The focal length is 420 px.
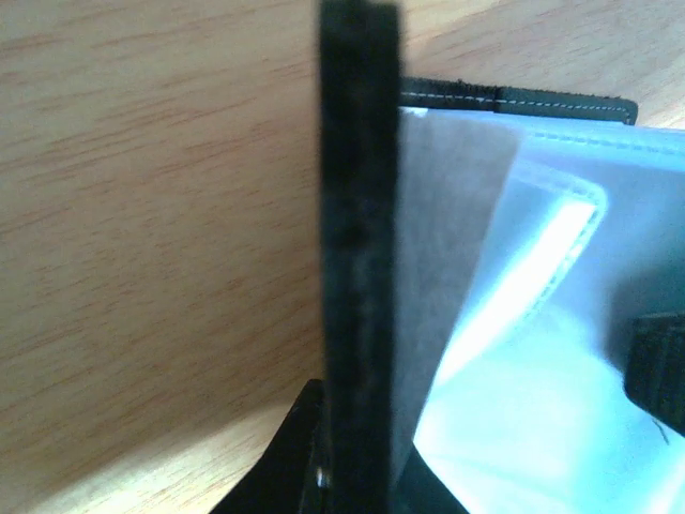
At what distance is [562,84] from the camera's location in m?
0.11

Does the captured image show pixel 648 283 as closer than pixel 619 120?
Yes

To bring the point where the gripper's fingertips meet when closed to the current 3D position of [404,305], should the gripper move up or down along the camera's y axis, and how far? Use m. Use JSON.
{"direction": "up", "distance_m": 0.023}

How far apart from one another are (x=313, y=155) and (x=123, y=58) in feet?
0.11

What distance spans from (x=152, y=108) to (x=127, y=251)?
0.94 inches

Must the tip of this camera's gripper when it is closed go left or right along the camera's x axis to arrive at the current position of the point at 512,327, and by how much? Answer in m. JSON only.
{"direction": "right", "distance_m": 0.038}

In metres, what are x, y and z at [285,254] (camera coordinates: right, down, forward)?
(-0.011, 0.000, 0.085)

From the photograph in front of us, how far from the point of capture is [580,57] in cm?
10.7

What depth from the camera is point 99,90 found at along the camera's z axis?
61mm

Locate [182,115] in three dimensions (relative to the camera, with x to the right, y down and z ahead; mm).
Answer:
(-25, -23, 68)

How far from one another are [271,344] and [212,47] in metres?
0.06

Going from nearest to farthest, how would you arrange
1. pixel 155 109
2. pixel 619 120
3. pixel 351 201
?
1. pixel 155 109
2. pixel 351 201
3. pixel 619 120

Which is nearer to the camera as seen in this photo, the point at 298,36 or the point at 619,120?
the point at 298,36

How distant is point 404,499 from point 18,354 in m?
0.06

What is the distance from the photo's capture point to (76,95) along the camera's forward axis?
0.198ft

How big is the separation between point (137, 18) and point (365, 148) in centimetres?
4.4

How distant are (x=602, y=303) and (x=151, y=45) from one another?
94mm

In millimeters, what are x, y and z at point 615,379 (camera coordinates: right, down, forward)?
(59, 27, 89)

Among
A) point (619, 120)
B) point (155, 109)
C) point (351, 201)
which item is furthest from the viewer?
point (619, 120)

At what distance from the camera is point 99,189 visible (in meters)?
0.07

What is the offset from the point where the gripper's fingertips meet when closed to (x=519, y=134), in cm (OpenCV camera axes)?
(4.1, -6.1, 0.1)

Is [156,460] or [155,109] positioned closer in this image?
[155,109]

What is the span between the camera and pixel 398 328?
9.2cm

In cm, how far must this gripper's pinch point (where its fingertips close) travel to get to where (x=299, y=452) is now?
3.6

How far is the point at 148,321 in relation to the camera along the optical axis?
0.251 feet

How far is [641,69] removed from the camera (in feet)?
0.40

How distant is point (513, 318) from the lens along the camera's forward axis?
9.1 cm
